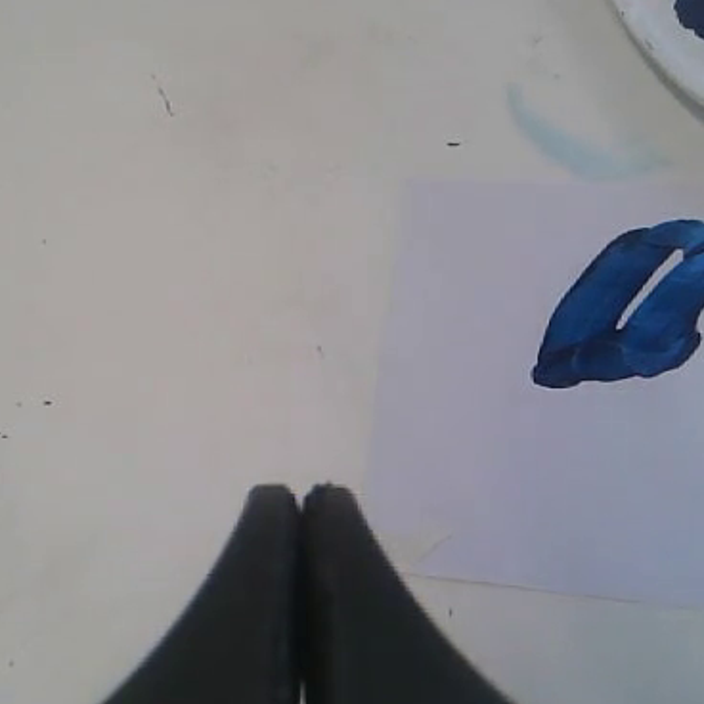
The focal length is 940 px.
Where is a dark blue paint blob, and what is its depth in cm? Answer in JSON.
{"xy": [586, 347], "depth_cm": 39.6}
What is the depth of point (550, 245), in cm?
43.7
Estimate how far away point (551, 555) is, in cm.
33.9
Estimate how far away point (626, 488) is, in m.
0.35
